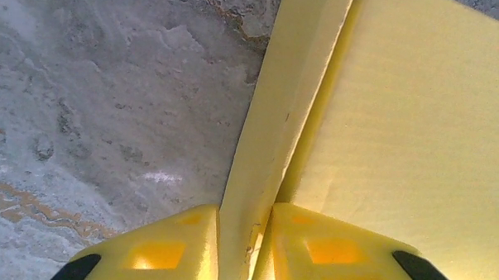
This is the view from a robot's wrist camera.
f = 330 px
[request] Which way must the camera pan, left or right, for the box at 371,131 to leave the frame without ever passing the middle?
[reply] Left.
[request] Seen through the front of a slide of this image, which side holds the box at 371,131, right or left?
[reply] Right.
